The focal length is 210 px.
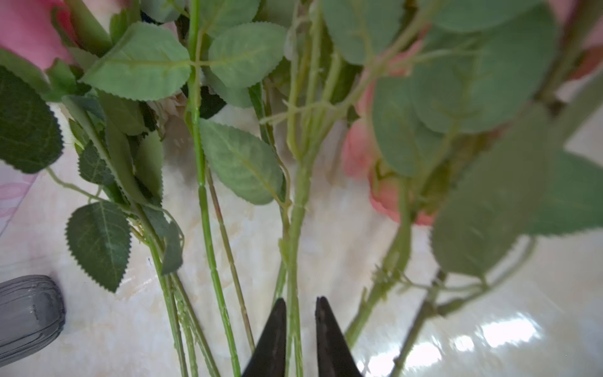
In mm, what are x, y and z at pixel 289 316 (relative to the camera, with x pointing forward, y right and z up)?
(154, -7, -87)

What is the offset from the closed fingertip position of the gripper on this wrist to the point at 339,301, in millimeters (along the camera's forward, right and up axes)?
(56, 30, -25)

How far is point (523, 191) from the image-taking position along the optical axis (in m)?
0.056

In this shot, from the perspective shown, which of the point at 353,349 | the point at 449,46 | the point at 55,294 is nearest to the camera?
the point at 449,46

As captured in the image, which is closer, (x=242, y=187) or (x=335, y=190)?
(x=242, y=187)

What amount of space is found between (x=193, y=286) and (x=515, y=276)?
24.3 cm

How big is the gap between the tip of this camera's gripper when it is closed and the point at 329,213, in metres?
0.070

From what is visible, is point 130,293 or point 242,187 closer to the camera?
point 242,187

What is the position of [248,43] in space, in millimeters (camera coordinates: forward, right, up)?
(112, -27, 72)

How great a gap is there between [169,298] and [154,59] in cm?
19.9

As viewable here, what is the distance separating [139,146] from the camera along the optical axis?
0.139 metres

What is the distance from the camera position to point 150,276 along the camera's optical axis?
0.232 metres

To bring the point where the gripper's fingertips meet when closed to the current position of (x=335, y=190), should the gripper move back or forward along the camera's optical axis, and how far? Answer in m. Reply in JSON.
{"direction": "forward", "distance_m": 0.054}

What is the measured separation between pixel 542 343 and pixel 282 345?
0.140 meters

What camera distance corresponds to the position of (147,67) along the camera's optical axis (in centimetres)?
11.5

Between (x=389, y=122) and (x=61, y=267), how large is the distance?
47.1cm

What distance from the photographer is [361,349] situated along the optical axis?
146 mm

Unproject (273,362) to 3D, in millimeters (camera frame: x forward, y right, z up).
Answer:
(61, -8, -47)

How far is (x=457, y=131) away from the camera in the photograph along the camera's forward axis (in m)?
0.071

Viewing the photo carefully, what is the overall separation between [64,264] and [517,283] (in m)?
0.506

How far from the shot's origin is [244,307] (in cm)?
18.4

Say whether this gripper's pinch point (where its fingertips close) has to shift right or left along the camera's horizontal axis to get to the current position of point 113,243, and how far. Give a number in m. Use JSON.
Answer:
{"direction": "left", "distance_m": 0.106}

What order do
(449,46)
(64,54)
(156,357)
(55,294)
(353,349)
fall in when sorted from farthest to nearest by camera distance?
(55,294) → (156,357) → (353,349) → (64,54) → (449,46)

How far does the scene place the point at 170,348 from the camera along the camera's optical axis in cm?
22.4

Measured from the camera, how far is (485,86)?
0.207ft

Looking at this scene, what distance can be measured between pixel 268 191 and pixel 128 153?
0.101m

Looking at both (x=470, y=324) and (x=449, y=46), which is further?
(x=470, y=324)
